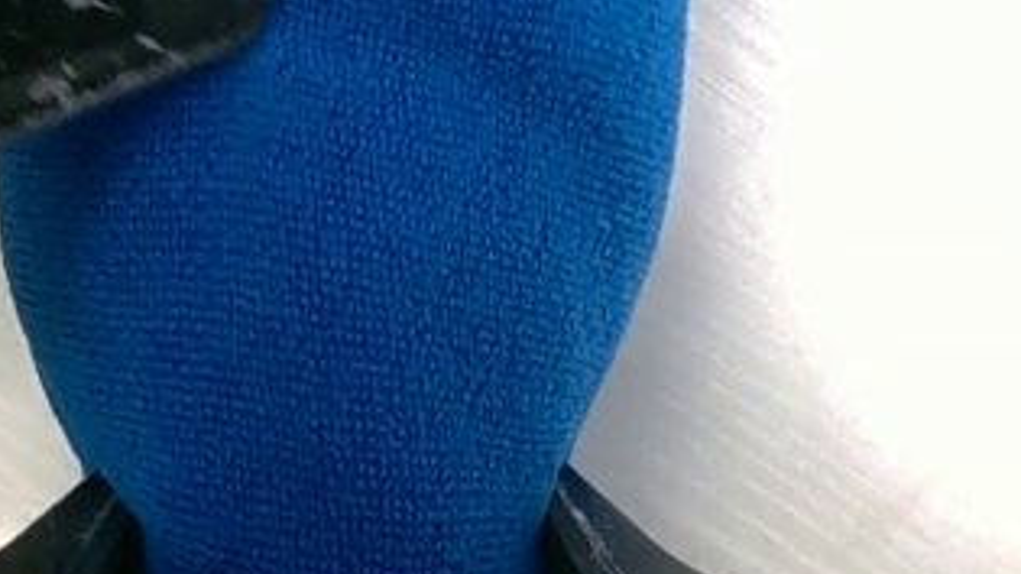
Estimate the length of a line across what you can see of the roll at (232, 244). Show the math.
Actual size ≈ 6.0 cm
Opposite edges: (4, 244), (656, 244)
Size in pixels = 656 − 4 = 652 px
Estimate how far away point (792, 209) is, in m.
0.157
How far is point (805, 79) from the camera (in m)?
0.154
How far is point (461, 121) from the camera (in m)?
0.102
